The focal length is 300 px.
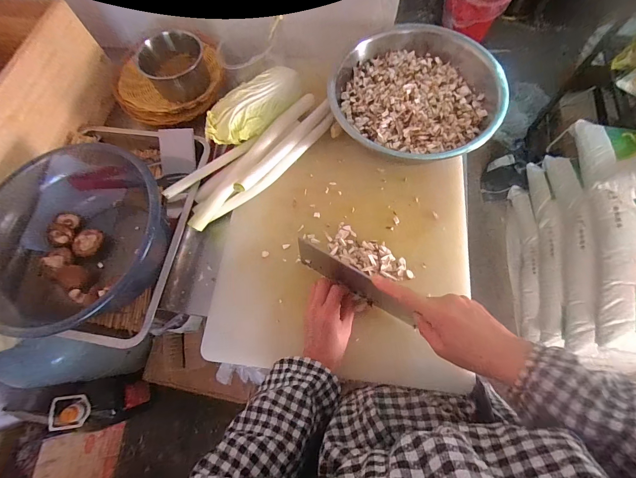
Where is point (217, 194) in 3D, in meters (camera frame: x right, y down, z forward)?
(-0.184, -0.081, 0.551)

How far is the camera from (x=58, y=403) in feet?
3.005

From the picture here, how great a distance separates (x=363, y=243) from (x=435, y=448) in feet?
1.112

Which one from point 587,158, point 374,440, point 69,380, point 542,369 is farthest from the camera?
point 587,158

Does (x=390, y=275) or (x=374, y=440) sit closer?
(x=374, y=440)

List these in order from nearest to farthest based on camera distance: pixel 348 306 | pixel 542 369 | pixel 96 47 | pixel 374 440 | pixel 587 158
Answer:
pixel 542 369 → pixel 374 440 → pixel 348 306 → pixel 96 47 → pixel 587 158

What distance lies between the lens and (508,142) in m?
1.571

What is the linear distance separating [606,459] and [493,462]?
10.6cm

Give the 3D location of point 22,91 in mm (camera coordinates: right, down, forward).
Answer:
(-507, -252, 514)

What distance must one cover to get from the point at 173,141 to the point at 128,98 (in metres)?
0.177

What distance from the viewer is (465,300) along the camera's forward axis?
35.0 centimetres

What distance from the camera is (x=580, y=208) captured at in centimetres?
101.3

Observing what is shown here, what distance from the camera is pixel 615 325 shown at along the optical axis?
2.667 feet

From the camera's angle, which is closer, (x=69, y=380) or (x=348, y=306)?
(x=348, y=306)

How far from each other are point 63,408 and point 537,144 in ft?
7.106

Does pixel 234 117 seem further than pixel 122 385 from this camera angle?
No

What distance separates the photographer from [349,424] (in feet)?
1.111

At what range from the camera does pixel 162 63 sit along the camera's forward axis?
2.060 feet

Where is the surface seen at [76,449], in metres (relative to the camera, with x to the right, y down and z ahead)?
(-0.797, 0.694, 0.991)

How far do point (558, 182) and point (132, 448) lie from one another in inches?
75.24

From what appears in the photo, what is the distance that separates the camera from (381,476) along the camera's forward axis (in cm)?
20.8

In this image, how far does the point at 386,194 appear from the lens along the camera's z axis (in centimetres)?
55.4

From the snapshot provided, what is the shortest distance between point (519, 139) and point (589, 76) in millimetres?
342
